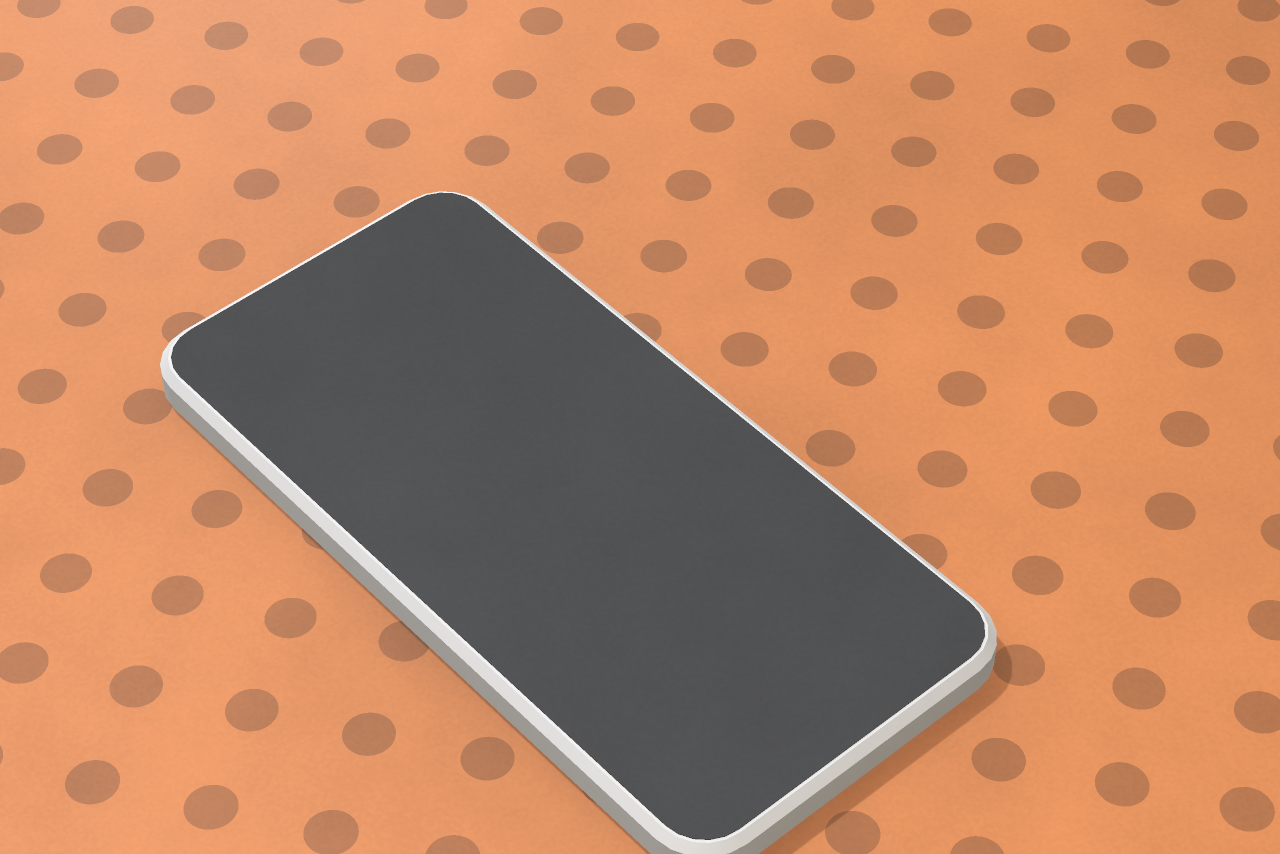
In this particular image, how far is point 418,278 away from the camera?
545 mm

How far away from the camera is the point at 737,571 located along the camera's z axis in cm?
50.0

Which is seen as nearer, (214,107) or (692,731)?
(692,731)

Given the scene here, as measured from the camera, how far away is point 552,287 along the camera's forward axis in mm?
544

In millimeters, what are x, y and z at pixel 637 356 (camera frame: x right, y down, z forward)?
(0, -12, 533)

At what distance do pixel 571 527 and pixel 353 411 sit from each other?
0.149 feet

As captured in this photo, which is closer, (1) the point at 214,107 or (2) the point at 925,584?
(2) the point at 925,584

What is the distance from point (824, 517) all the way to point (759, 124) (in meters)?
0.11

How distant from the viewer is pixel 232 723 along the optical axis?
489mm

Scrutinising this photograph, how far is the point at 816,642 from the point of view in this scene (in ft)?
1.61

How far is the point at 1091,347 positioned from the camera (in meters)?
0.55

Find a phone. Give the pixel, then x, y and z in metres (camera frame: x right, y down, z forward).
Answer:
(581, 526), at (-0.010, 0.016, 0.506)

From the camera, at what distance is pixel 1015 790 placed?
48.1 cm

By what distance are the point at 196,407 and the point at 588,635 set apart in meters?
0.08

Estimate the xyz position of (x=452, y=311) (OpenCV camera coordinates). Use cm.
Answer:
(-3.3, -2.0, 54.0)

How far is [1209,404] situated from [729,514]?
0.09 m

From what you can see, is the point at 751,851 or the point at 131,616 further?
the point at 131,616

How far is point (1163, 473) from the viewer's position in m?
0.53
